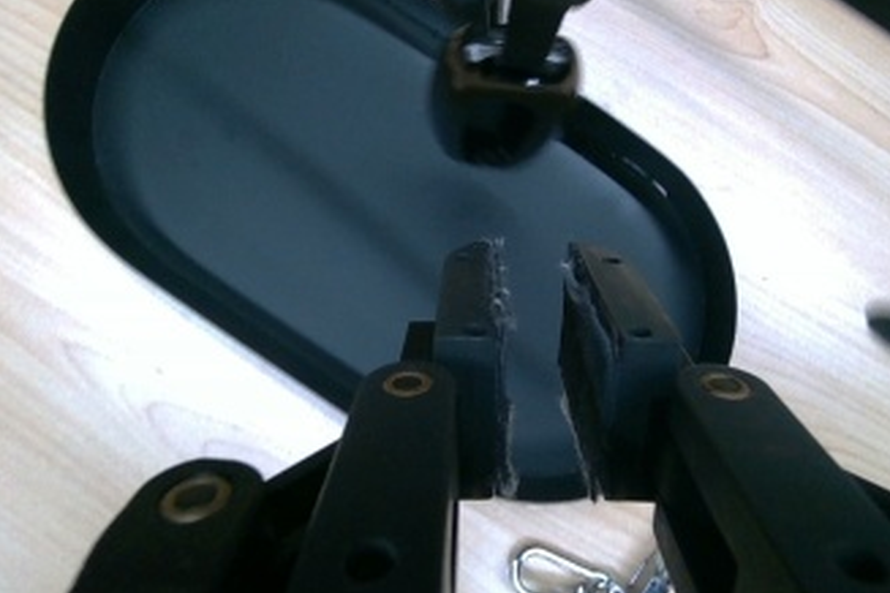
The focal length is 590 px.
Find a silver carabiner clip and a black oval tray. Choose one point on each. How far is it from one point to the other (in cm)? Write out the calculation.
Silver carabiner clip: at (529, 556), depth ≈ 25.6 cm
Black oval tray: at (262, 178), depth ≈ 25.8 cm
Difference in the image plane ≈ 20.1 cm
Depth difference = 25.8 − 25.6 = 0.2 cm
Distance = √(difference in the image plane² + depth difference²) = √(20.1² + 0.2²) = 20.1 cm
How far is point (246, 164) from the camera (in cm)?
25.8
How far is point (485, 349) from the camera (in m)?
0.078
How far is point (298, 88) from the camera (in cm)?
25.9
